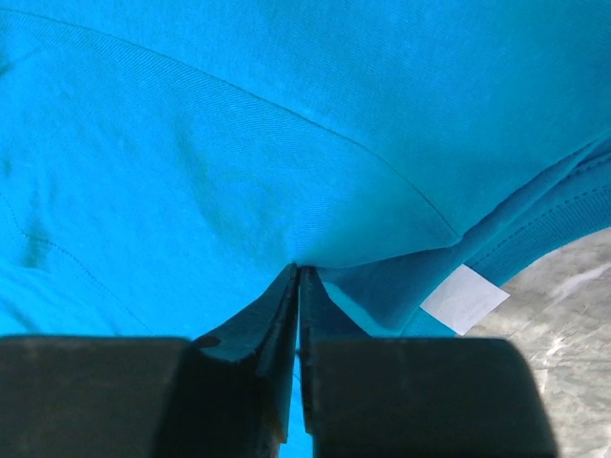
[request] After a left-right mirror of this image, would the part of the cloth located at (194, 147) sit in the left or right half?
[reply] right
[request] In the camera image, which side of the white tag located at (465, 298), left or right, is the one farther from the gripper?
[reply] right
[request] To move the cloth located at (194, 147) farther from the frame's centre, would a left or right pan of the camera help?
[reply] right
